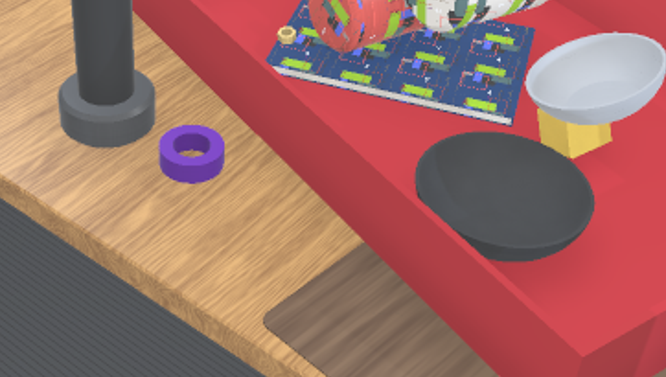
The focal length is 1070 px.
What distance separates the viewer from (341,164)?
82.9 cm

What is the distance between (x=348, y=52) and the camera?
101.6cm

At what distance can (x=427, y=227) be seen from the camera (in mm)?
761

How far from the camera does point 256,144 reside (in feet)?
3.024

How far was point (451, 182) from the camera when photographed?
878mm

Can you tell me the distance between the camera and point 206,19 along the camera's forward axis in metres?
0.934

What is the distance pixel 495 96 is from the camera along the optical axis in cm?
98.0

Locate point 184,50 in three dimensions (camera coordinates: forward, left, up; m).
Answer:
(0.994, 0.140, 0.130)

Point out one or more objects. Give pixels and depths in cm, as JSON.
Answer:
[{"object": "bowl", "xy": [505, 194], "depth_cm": 88.5}]

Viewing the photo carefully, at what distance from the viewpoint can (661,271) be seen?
2.759 ft
